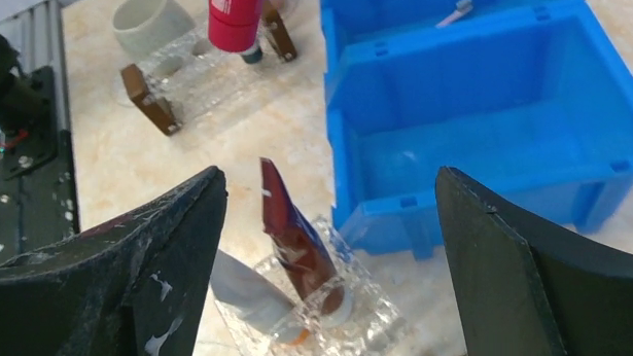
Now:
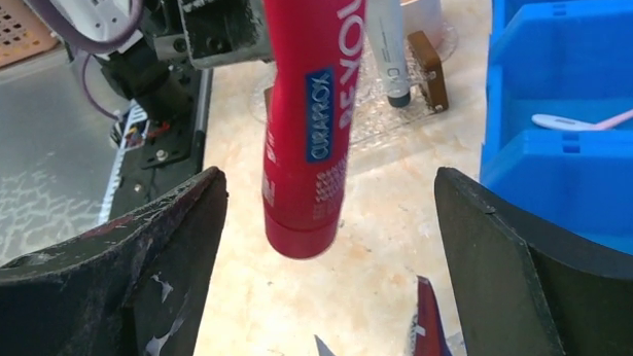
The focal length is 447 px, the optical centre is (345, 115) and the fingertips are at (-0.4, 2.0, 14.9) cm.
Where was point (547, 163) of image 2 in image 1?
[368, 68]
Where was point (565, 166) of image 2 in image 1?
[381, 67]
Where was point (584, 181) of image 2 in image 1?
[399, 78]
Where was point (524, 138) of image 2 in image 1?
[347, 53]
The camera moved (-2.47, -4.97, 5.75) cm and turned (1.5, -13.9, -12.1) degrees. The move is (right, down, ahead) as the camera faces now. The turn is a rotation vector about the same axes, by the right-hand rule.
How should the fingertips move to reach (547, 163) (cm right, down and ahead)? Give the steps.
Match in image 1: (368, 68)
Lens distortion: small
Corrected for the turn = (368, 68) rotated by (-1.5, 13.9, 12.1) degrees = (488, 96)
Parallax in y = 96 - 163 = -67 px
Pixels from centre = 96 - 115 = -19 px
Depth = (focal length * move down - pixels from centre * move ahead) / parallax = (447 * (-4.97) - (-19) * 5.75) / (-67) = (-2221.59 - (-109.25)) / (-67) = -2112.34 / (-67) = 31.5 cm
Right of the camera: about 14.4 cm
Down from the camera: about 3.4 cm
Offset = (right, down, depth) - fingertips = (14.4, 3.4, 31.5) - (-0.4, 2.0, 14.9) = (14.8, 1.4, 16.6) cm
Between the fingers? no
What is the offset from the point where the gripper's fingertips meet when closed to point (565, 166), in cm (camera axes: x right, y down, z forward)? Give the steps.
Match in image 1: (381, 67)
Lens distortion: small
Corrected for the turn = (381, 67) rotated by (-1.5, 13.9, 12.1) degrees = (502, 97)
Parallax in y = 97 - 166 = -69 px
Pixels from centre = 97 - 115 = -18 px
Depth = (focal length * move down - pixels from centre * move ahead) / parallax = (447 * (-4.97) - (-18) * 5.75) / (-69) = (-2221.59 - (-103.5)) / (-69) = -2118.09 / (-69) = 30.7 cm
Right of the camera: about 15.3 cm
Down from the camera: about 3.5 cm
Offset = (right, down, depth) - fingertips = (15.3, 3.5, 30.7) - (-0.4, 2.0, 14.9) = (15.7, 1.5, 15.8) cm
Between the fingers? no
